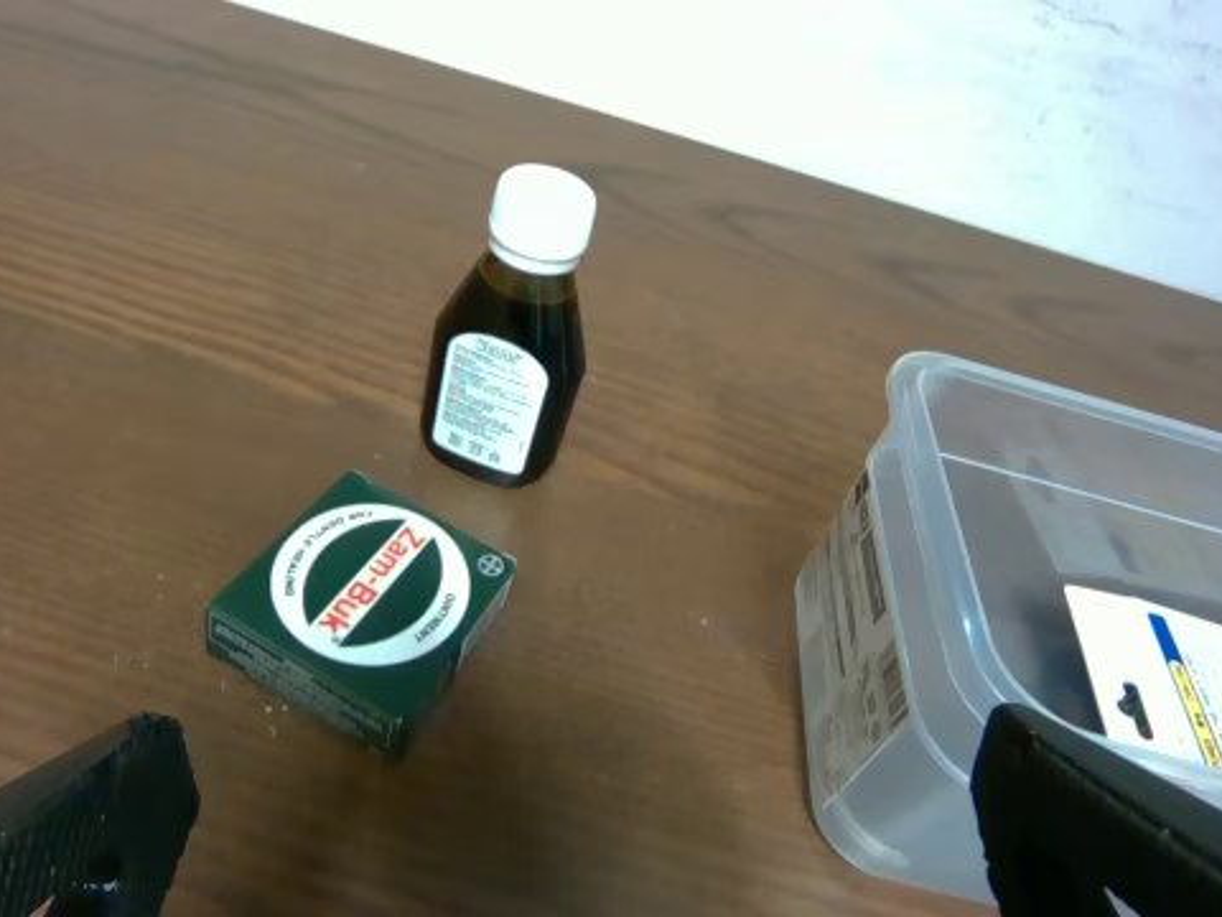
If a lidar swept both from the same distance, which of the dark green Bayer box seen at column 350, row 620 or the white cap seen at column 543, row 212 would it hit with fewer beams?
The white cap
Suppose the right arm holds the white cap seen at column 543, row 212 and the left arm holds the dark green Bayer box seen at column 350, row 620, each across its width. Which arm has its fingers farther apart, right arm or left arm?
Left arm
